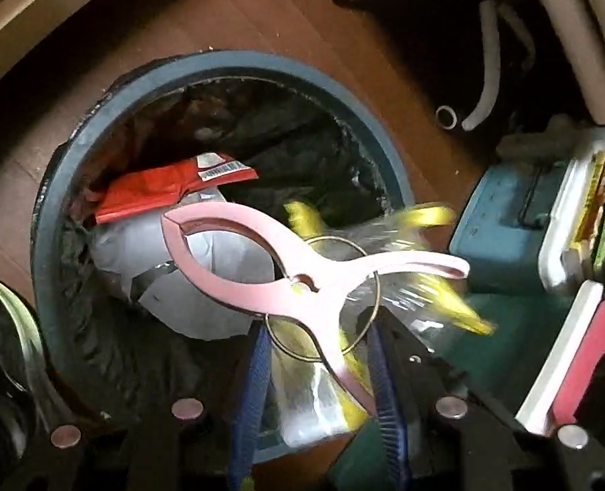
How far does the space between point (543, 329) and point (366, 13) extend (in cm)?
62.4

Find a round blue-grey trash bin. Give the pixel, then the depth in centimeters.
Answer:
[217,71], 21.3 centimeters

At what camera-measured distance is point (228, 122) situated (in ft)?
1.02

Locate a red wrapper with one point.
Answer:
(164,190)

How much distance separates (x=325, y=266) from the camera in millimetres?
130

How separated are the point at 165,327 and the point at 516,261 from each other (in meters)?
0.57

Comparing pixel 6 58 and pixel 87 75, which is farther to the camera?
pixel 87 75

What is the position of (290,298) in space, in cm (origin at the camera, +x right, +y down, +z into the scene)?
(-0.4, 1.6, 12.5)

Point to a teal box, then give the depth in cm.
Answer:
(501, 223), 71.7 cm

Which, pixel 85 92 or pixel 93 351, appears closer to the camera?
pixel 93 351

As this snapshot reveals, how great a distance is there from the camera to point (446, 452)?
0.228 ft

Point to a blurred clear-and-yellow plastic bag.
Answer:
(413, 294)

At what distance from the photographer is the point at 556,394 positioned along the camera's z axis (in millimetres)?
477

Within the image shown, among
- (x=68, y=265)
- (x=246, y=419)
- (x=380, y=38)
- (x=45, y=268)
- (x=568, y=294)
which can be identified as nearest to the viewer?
(x=246, y=419)

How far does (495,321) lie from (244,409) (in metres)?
0.69

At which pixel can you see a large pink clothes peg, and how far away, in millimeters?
[296,263], 130 millimeters

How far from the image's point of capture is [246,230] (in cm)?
13.6

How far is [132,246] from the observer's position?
403 millimetres

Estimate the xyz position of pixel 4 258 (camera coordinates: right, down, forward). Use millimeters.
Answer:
(-361, 19, 397)

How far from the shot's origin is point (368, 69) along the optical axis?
0.65 meters

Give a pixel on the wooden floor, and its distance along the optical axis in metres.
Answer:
(217,4), 0.499 metres

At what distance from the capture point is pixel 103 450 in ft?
0.23

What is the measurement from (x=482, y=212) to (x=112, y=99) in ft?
2.48
